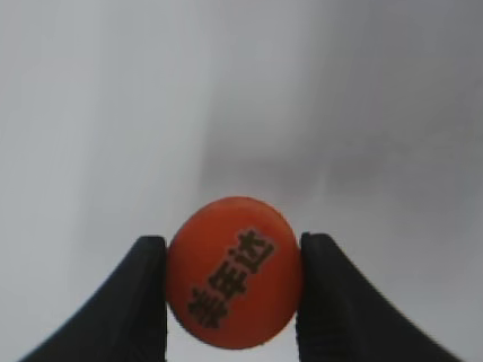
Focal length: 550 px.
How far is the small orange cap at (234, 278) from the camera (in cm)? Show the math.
Actual size ~ 3.1 cm
Opposite edges: (234, 197), (234, 350)
Size in pixels = 350 - 197 = 153 px
Depth = focal length * actual size / size in pixels = 550 * 3.1 / 153 = 11.1 cm
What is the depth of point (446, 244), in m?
0.148
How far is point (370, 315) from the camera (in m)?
0.086
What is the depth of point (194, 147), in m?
0.158
